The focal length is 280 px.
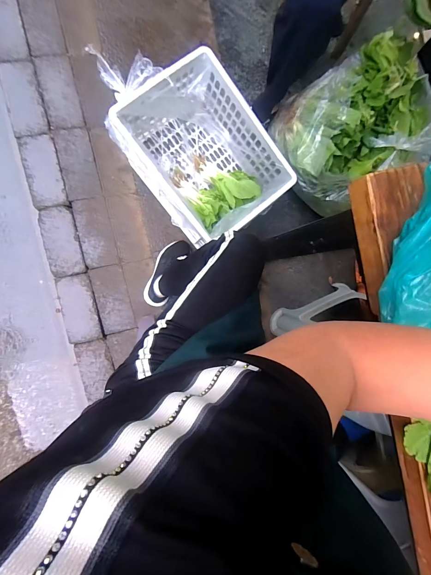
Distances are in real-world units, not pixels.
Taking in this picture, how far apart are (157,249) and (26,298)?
47.2 centimetres

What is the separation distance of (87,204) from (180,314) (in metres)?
0.661

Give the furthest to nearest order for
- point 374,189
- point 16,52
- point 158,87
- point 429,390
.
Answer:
point 16,52
point 158,87
point 374,189
point 429,390

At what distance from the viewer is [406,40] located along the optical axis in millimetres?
753

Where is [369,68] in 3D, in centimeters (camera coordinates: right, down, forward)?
(41.2, -58.5, 73.7)

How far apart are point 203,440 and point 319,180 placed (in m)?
0.839

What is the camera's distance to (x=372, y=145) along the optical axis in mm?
826

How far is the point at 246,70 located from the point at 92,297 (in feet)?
3.267

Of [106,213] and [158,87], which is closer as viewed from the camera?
[158,87]

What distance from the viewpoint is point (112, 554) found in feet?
0.264

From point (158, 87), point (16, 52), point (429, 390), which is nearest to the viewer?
point (429, 390)

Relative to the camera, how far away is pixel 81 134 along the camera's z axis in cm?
95.1

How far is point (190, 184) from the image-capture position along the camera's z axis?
0.967 metres

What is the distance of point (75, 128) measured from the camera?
948mm

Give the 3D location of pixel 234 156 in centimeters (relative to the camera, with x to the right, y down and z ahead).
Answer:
(6.7, -47.1, 99.2)

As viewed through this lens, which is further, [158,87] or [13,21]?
[13,21]

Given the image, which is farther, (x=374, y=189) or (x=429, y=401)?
(x=374, y=189)

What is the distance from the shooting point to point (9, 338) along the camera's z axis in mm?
929

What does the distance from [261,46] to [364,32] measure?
15.19 inches

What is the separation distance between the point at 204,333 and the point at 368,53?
2.825 ft

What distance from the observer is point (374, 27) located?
99.7 centimetres

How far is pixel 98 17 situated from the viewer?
95.4 centimetres

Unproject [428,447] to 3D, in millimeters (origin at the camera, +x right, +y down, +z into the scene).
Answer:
(276, 207, 358)
